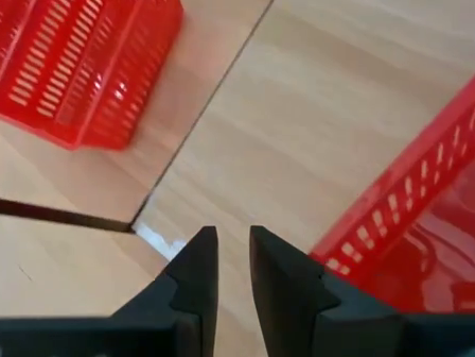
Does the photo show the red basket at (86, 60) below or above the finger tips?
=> above
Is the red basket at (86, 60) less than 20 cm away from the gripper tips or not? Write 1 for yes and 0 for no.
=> 0
